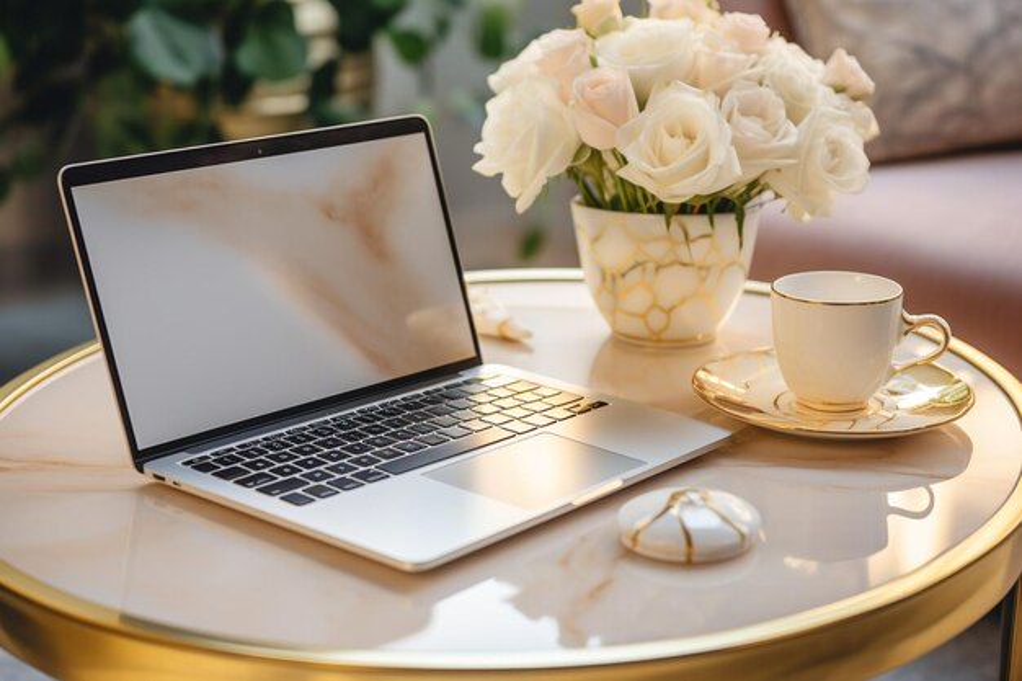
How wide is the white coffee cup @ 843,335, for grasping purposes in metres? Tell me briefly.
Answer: Just about 0.11 m.
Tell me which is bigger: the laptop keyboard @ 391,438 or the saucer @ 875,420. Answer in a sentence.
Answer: It's the laptop keyboard.
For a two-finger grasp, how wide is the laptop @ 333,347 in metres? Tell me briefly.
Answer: roughly 0.25 m
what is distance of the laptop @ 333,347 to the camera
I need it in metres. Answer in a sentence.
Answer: I'd say 1.29 m.
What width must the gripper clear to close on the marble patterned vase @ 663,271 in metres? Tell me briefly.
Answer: Roughly 0.11 m.
